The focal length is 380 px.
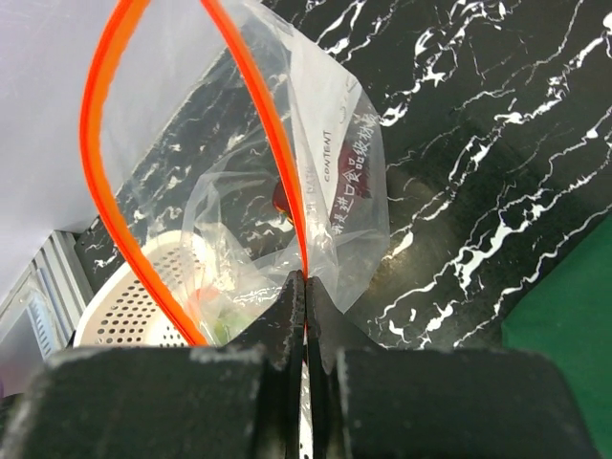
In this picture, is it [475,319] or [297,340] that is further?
[475,319]

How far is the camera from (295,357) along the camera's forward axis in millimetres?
74

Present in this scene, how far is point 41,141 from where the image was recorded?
50.0 cm

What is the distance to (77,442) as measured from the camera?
0.096ft

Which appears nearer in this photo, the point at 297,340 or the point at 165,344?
the point at 297,340

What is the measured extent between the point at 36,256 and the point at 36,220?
8.3 centimetres

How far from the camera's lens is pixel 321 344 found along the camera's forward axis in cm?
8.0

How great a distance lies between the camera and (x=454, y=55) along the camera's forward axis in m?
0.34

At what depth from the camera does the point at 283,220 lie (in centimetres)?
41.0

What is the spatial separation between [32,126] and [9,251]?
24.3 centimetres

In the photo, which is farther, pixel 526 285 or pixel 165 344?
pixel 165 344

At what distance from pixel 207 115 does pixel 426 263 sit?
0.34 meters

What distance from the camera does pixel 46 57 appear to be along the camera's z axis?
432 millimetres

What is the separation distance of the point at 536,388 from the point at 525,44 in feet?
1.22

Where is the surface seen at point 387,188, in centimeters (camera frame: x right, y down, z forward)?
(7.5, -4.3, 35.8)

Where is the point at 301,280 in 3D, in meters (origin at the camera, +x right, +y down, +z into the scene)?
(-0.003, 0.017, 0.138)

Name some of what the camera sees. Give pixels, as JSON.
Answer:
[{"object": "zip strip", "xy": [300, 229]}]

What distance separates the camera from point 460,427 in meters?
0.03
